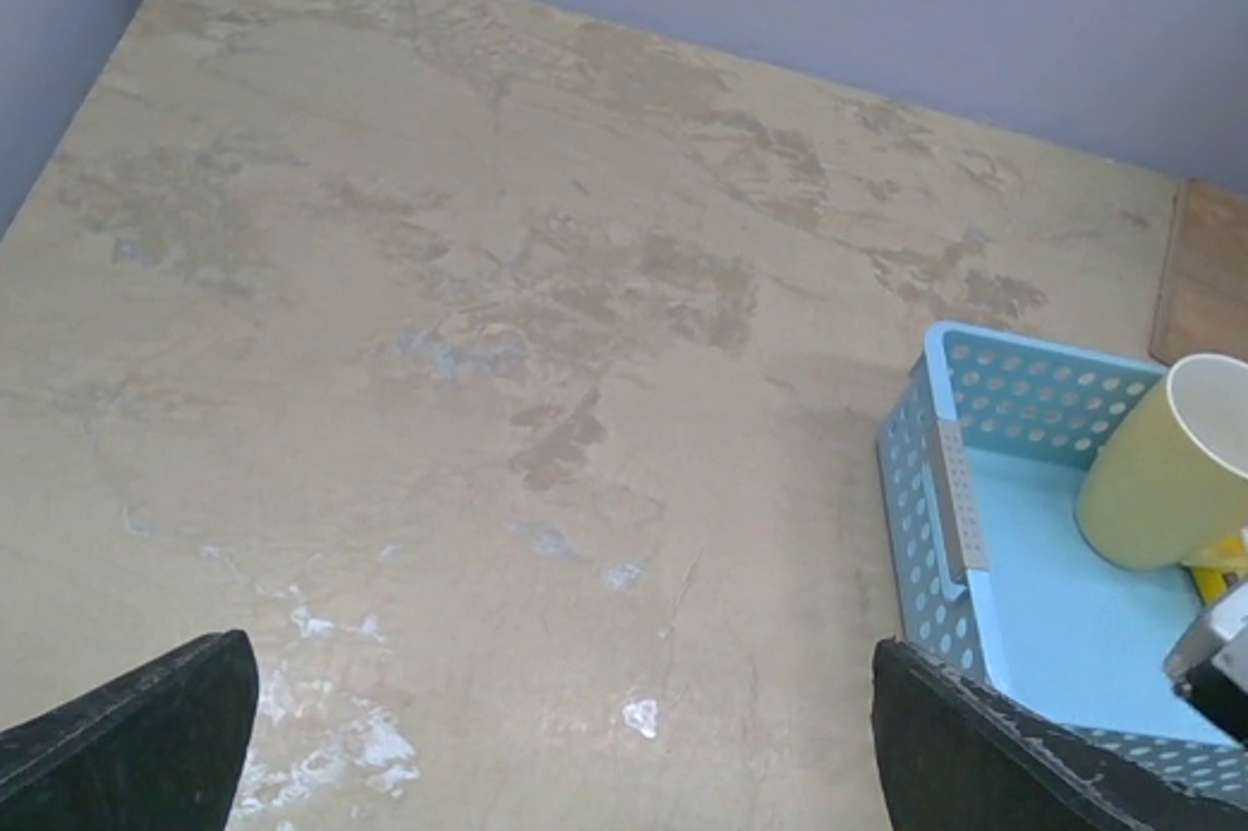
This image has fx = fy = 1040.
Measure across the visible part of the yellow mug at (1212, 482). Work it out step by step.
Actual size ≈ 11.2 cm
Opposite edges: (1212, 355), (1212, 566)
Size in the image = 566 - 355 = 211 px
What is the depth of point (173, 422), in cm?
47.5
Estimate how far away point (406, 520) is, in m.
0.48
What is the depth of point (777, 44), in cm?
75.5
